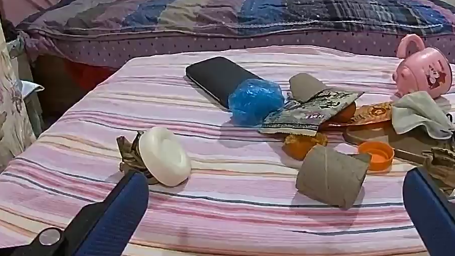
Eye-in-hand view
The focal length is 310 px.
Turn this picture through a full turn: is the snack wrapper then on the left or right of it? right
Suppose the cardboard roll gets flicked horizontally so it crosses the whole picture before leaving. Does it go right or left? left
Which direction, left or right, would the white round lid need to go to end up on the other side of the snack wrapper as seen by the camera? right
To nest the cardboard roll onto the white round lid, which horizontal direction must the cardboard roll move as the camera sees it: left or right? left
Zoomed in at the bottom of this image and scrolling up, which of the white round lid or the snack wrapper comes into view first? the white round lid
